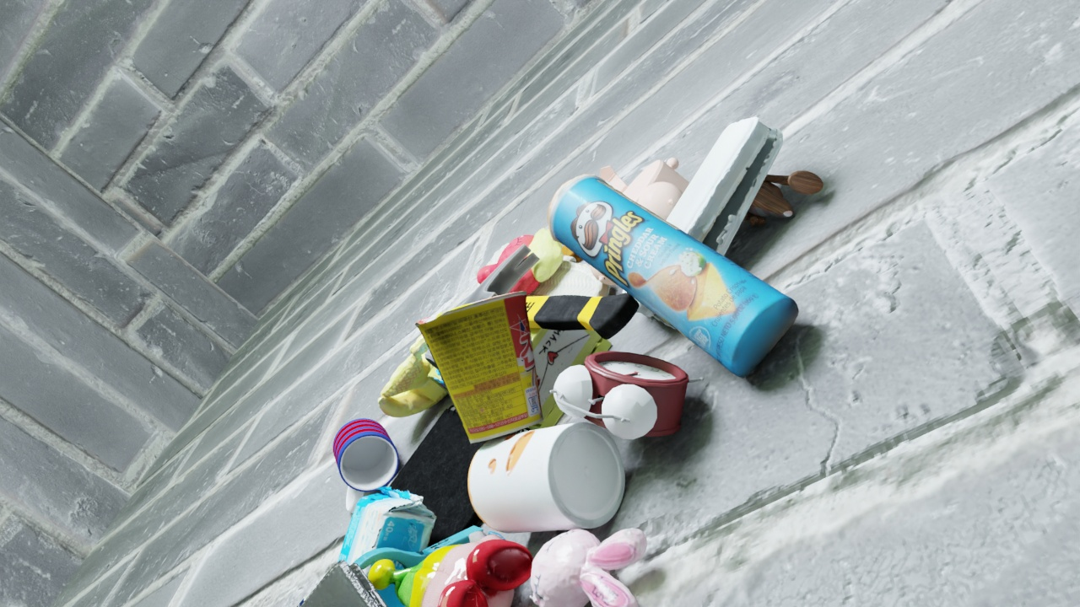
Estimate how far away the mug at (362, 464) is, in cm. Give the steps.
Edge pixels: (368, 418), (347, 511)
Real size ≈ 12.3 cm
Size in the image = √((368 − 347)² + (511 − 418)²) = 95 px
Focal length ≈ 770 px
Depth = focal length × real size / size in the image = 770 × 12.3 / 95 = 99.7 cm
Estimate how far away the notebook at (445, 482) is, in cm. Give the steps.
Edge pixels: (453, 406), (430, 543)
Real size ≈ 15.0 cm
Size in the image = √((453 − 430)² + (543 − 406)²) = 139 px
Depth = focal length × real size / size in the image = 770 × 15.0 / 139 = 83.1 cm
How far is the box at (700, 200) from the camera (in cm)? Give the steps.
Edge pixels: (756, 117), (685, 234)
Real size ≈ 12.9 cm
Size in the image = √((756 − 685)² + (234 − 117)²) = 137 px
Depth = focal length × real size / size in the image = 770 × 12.9 / 137 = 72.5 cm
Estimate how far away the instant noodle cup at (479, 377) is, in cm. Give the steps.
Edge pixels: (469, 303), (512, 432)
Real size ≈ 11.8 cm
Size in the image = √((512 − 469)² + (432 − 303)²) = 136 px
Depth = focal length × real size / size in the image = 770 × 11.8 / 136 = 66.8 cm
